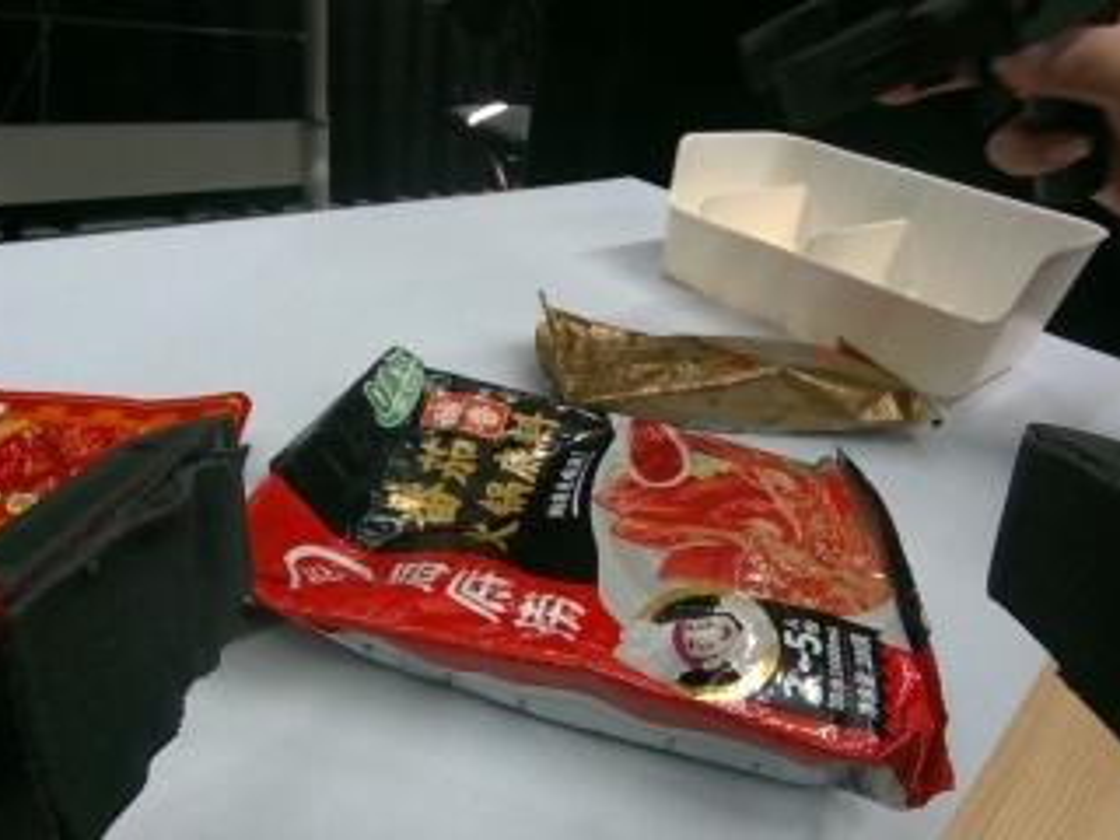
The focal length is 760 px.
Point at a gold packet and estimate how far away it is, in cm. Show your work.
Position in the image: (726, 383)
Endpoints: (540, 355), (935, 411)
Size in the image = sqrt((935 - 540)^2 + (411 - 355)^2) = 399 px
True size: about 19.6 cm
Depth = focal length * true size / size in the image = 760 * 19.6 / 399 = 37.3 cm
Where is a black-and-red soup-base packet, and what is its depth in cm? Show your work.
Position in the image: (551, 551)
Endpoints: (263, 484), (930, 645)
Size in the image = sqrt((930 - 263)^2 + (645 - 484)^2) = 686 px
True size: about 19.3 cm
Depth = focal length * true size / size in the image = 760 * 19.3 / 686 = 21.4 cm
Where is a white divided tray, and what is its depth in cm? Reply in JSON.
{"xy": [897, 264], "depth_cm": 52.5}
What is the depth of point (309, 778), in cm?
18.3
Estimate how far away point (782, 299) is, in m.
0.46
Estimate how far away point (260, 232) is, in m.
0.49
